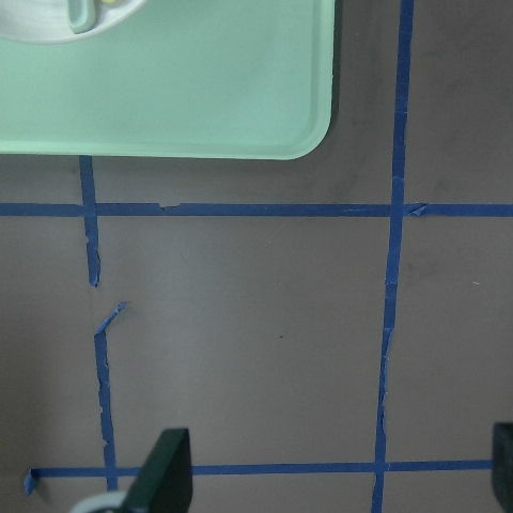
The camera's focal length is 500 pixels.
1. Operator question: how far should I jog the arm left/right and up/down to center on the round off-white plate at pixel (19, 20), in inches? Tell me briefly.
Just 8.5in left and 8.1in up.
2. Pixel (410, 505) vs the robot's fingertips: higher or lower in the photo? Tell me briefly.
Pixel (410, 505) is lower in the photo.
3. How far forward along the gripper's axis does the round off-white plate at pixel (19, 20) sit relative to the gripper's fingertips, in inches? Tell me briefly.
Around 8.4in to go.
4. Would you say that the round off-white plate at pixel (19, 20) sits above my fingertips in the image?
Yes.
